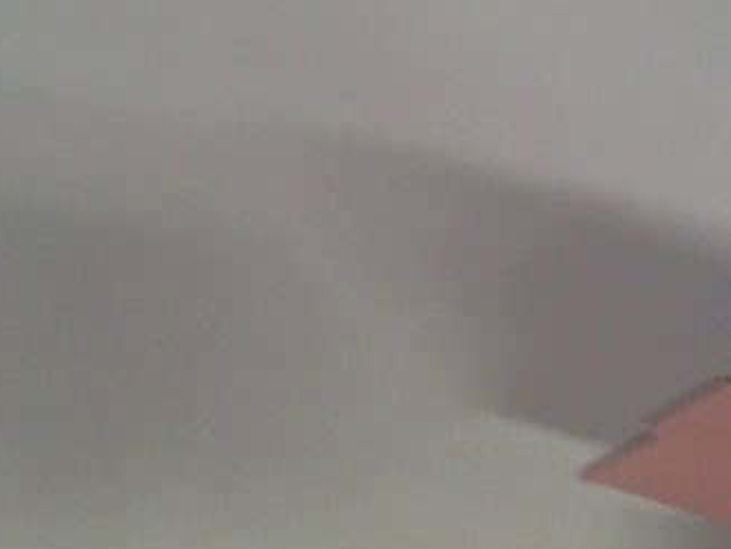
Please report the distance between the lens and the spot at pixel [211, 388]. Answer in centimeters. 23.4
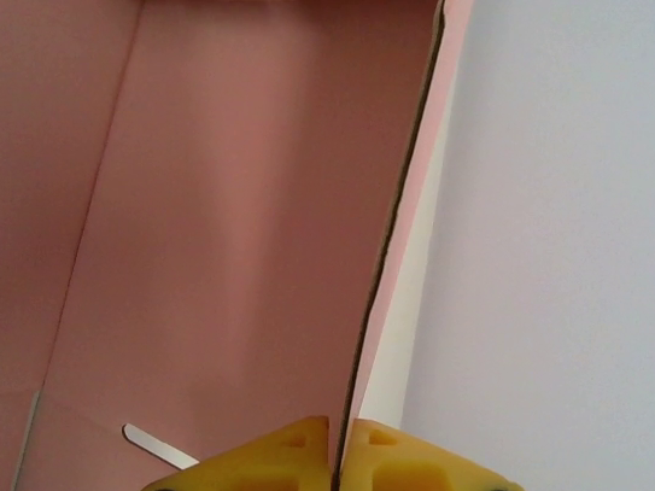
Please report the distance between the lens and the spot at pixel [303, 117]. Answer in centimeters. 9.8
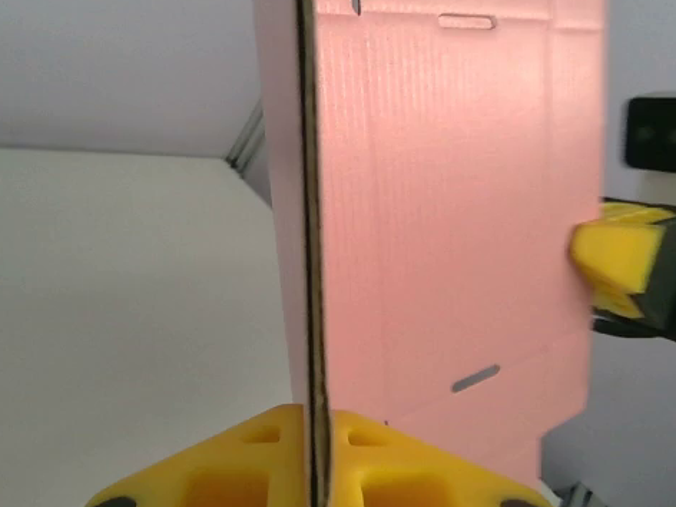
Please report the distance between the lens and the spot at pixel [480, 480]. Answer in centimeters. 7.0
